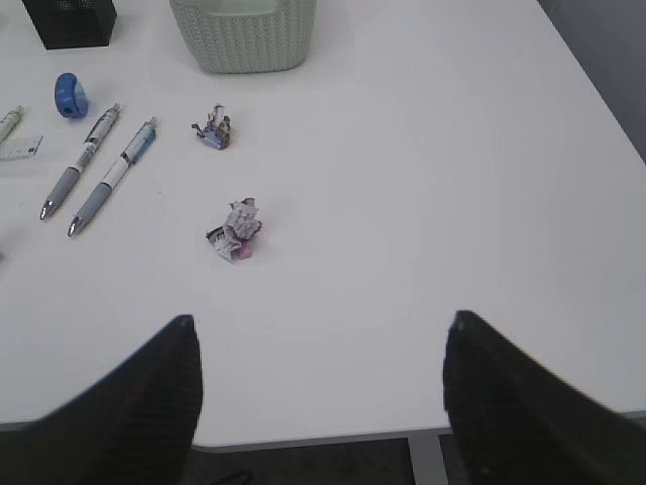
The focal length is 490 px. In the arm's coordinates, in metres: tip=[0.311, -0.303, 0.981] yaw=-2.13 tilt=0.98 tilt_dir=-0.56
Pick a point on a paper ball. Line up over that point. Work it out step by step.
Paper ball: at (233, 229)
Spot straight below the gripper: (317, 454)
Offset right in the picture ≈ -0.064 m
Offset up in the picture ≈ 0.157 m
Picture right, in the arm's axes = (cos(yaw), sin(yaw)) = (cos(-2.13), sin(-2.13)) = (-0.531, -0.848)
Picture up, in the arm's axes = (-sin(yaw), cos(yaw)) = (0.848, -0.531)
Move = offset right × picture right + offset up × picture up = -0.064 × (-0.531, -0.848) + 0.157 × (0.848, -0.531) = (0.167, -0.029) m
Target = tip + move = (0.311, -0.303) + (0.167, -0.029) = (0.478, -0.332) m
Length of the move = √(0.167² + (-0.029)²) = 0.169 m
Lined up already (within 0.02 m)? 0.169 ≥ 0.02, so no
